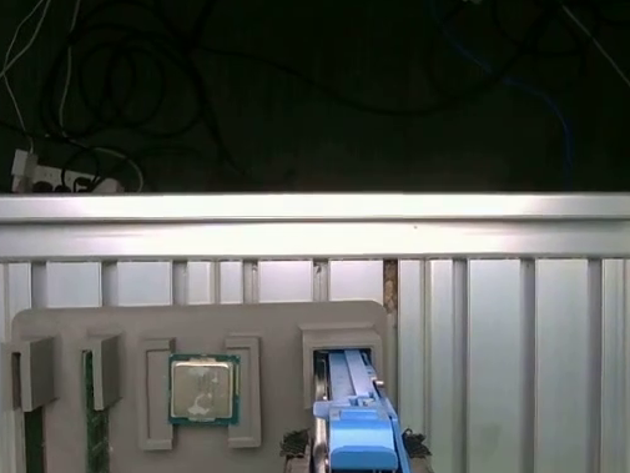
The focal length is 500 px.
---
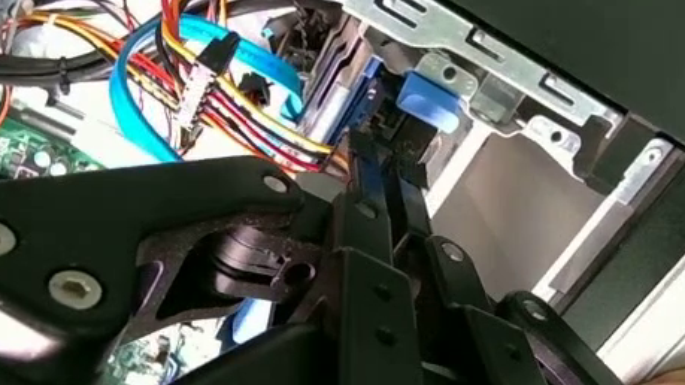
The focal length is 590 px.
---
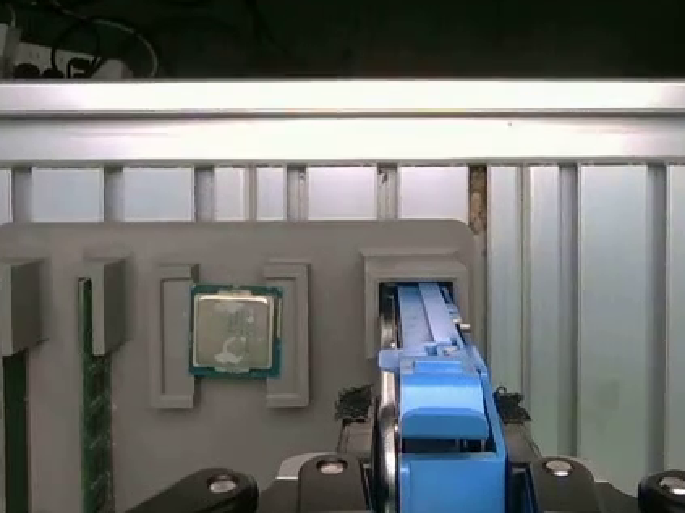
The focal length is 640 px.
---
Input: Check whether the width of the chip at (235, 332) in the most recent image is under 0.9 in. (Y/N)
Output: N
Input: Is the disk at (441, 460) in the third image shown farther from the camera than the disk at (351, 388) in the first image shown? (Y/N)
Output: N
